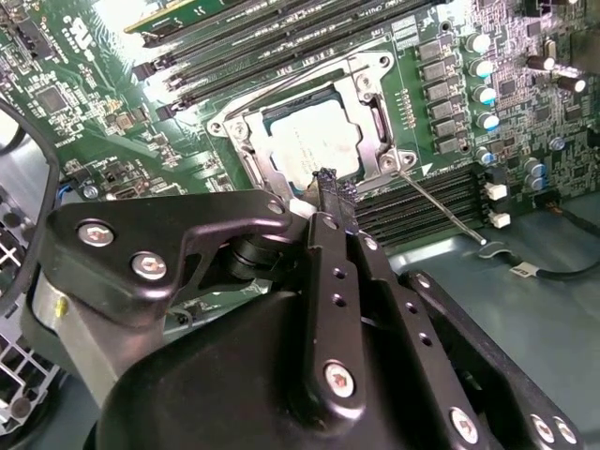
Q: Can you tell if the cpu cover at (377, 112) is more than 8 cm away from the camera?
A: Yes
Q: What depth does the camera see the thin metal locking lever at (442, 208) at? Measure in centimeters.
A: 22.5 cm
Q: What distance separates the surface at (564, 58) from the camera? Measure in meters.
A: 0.186 m
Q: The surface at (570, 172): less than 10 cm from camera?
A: No
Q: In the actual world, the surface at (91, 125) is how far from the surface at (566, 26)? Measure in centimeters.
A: 24.8 cm
